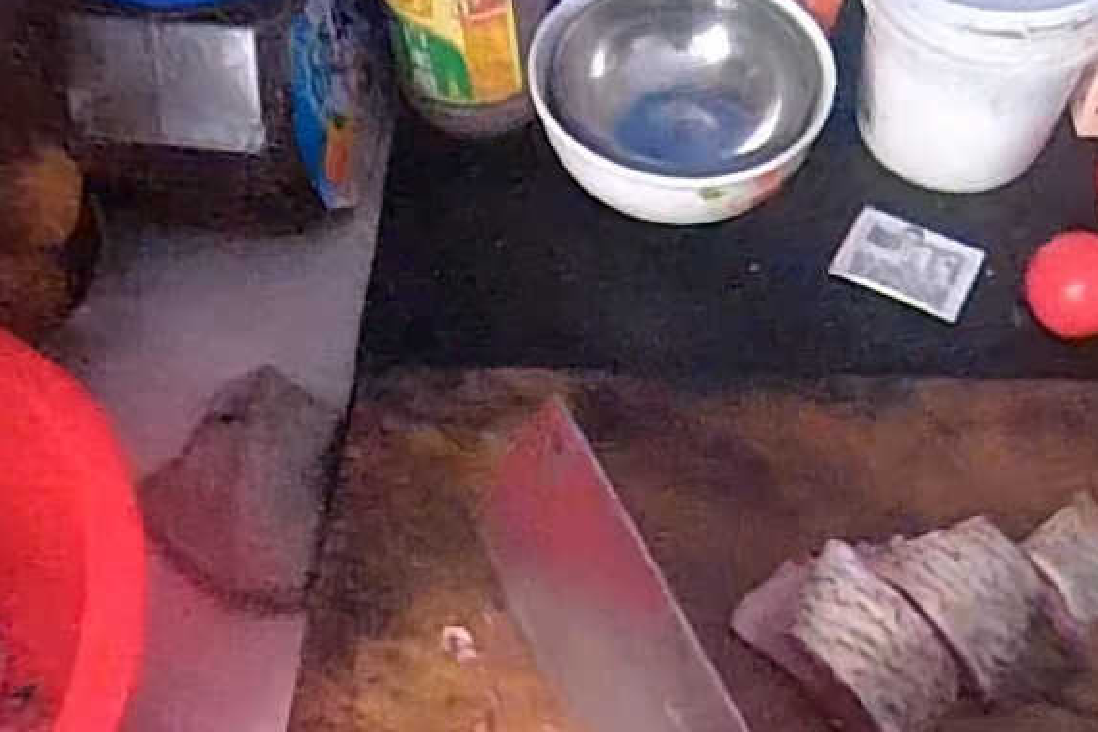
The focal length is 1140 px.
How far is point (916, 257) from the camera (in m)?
0.590
